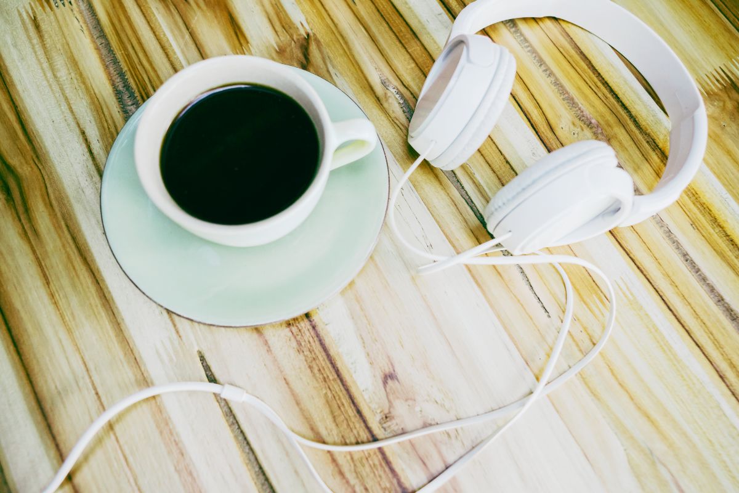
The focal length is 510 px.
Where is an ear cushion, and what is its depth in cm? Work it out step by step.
Pixel: (547, 174)
Endpoints: (484, 210), (606, 143)
Size in pixels = sqrt((606 - 484)^2 + (210 - 143)^2) = 139 px
Physical size: about 7.1 cm
Distance = focal length * physical size / size in pixels = 510 * 7.1 / 139 = 26.1 cm
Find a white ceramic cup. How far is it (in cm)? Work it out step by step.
Pixel: (244, 73)
Endpoints: (136, 137), (373, 148)
Size in pixels = sqrt((373 - 136)^2 + (148 - 137)^2) = 237 px
Physical size: about 10.8 cm
Distance = focal length * physical size / size in pixels = 510 * 10.8 / 237 = 23.2 cm
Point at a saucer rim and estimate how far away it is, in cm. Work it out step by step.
Pixel: (290, 315)
Endpoints: (113, 256), (388, 204)
Size in pixels = sqrt((388 - 113)^2 + (256 - 204)^2) = 280 px
Physical size: about 14.2 cm
Distance = focal length * physical size / size in pixels = 510 * 14.2 / 280 = 25.9 cm
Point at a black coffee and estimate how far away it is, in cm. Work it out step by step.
Pixel: (240, 154)
Endpoints: (162, 177), (317, 134)
Size in pixels = sqrt((317 - 162)^2 + (177 - 134)^2) = 161 px
Physical size: about 8.0 cm
Distance = focal length * physical size / size in pixels = 510 * 8.0 / 161 = 25.3 cm
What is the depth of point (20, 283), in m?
0.29
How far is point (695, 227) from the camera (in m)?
0.32
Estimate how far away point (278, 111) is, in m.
0.25
